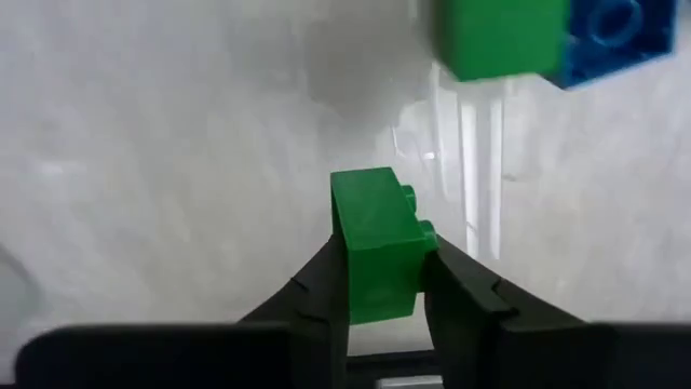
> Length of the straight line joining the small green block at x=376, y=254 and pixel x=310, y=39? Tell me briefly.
Roughly 88 millimetres in a straight line.
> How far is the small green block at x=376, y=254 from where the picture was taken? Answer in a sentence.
It's roughly 85 millimetres from the lens.
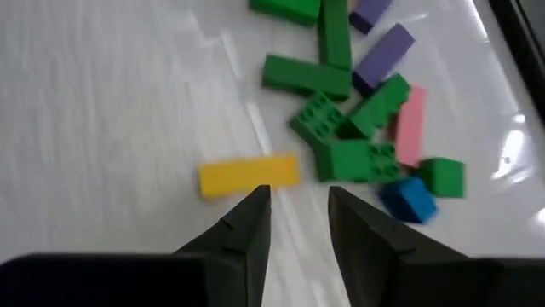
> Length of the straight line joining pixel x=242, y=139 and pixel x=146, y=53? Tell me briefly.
Roughly 101 millimetres in a straight line.
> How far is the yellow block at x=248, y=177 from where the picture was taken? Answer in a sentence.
It's roughly 203 millimetres from the lens.
